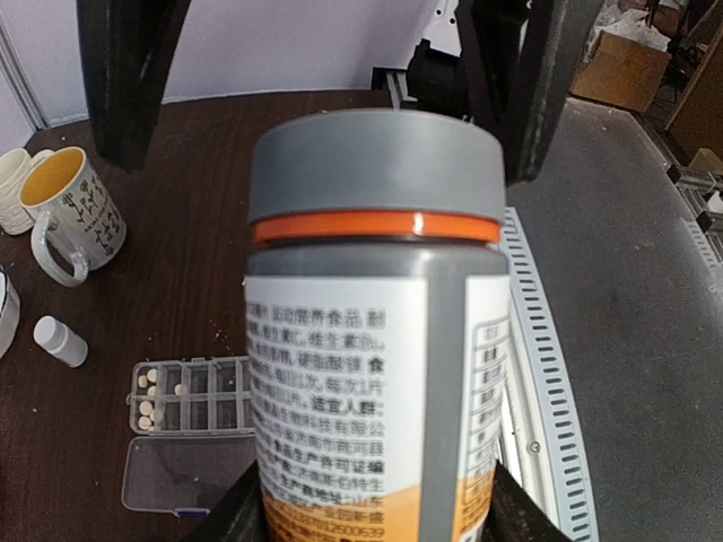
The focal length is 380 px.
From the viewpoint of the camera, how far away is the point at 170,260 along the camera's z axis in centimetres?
37.5

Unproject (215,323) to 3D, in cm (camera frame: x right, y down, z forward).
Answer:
(-14.9, 3.9, 34.1)

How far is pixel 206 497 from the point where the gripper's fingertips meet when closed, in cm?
24.5

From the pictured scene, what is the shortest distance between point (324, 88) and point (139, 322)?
1.650 feet

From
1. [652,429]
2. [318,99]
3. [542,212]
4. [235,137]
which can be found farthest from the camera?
[318,99]

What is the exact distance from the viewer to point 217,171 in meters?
0.451

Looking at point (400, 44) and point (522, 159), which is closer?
point (522, 159)

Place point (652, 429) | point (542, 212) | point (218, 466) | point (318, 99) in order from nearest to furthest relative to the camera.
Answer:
point (218, 466) → point (652, 429) → point (542, 212) → point (318, 99)

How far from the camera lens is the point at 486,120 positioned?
3.48 inches

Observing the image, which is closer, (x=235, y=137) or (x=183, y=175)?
(x=183, y=175)

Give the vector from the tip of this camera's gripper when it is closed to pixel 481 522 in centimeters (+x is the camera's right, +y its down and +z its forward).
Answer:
(2.1, -0.5, -2.9)

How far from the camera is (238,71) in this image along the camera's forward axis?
56.4 cm

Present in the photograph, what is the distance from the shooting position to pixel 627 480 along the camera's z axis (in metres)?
0.274

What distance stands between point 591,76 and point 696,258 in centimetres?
40.3

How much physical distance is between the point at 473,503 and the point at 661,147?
83.8cm

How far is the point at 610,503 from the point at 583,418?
0.089 m

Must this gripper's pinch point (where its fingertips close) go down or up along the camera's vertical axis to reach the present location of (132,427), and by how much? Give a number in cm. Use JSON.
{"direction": "down", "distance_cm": 7.2}

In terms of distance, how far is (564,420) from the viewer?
0.308 meters

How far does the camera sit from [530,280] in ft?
1.271

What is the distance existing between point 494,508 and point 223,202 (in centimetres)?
43.1

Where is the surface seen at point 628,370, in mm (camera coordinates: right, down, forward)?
(274, 94, 336)

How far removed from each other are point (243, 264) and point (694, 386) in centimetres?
53.3

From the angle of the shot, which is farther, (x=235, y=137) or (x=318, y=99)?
(x=318, y=99)

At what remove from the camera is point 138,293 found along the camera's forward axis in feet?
1.150

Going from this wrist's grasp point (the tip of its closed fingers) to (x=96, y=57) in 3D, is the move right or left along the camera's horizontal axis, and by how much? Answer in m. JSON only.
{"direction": "left", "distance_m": 0.049}

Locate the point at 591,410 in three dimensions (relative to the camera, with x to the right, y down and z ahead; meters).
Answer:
(0.213, 0.124, 0.313)

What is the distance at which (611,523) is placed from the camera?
25.3cm
